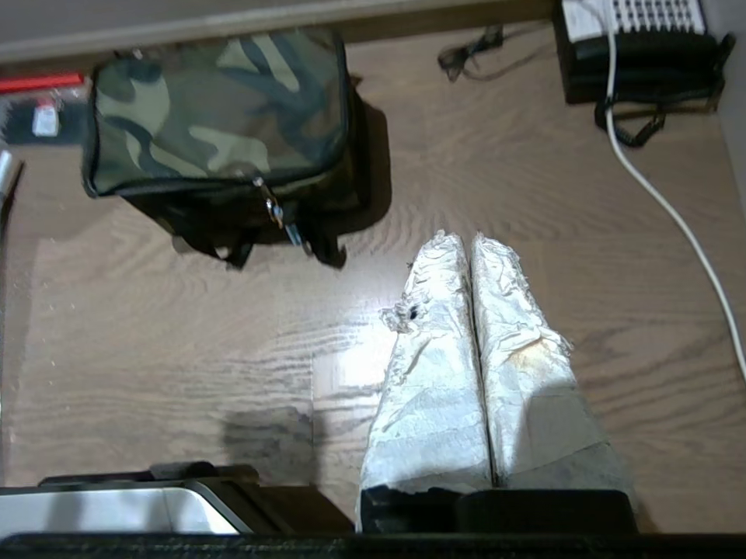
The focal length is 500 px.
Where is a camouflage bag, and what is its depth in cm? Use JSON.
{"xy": [225, 146], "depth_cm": 57.7}
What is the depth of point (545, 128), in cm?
73.3
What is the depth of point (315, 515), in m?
0.613
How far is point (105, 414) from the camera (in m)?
0.674
